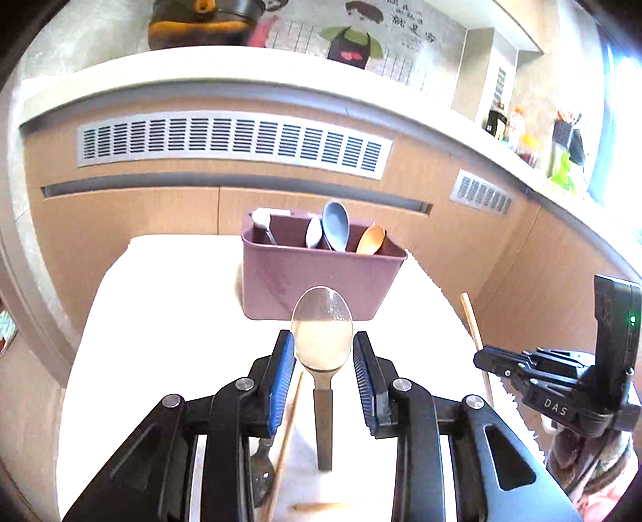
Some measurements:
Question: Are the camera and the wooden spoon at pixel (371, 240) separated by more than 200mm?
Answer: Yes.

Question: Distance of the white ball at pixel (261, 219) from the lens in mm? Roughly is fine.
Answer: 267mm.

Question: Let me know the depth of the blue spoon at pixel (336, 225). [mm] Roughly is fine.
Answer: 292mm.

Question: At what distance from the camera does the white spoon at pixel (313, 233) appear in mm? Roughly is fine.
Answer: 287mm.

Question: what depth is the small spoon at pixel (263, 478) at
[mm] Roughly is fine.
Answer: 142mm.

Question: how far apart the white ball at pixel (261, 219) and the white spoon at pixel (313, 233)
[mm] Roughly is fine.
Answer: 64mm.

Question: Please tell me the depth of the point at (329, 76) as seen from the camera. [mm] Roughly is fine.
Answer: 284mm.

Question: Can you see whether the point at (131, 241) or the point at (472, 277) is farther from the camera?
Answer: The point at (472, 277).

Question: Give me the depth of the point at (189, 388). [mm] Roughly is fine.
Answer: 193mm.

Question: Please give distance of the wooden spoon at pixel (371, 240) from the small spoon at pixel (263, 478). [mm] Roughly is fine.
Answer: 297mm.

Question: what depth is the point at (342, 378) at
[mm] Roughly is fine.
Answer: 248mm.

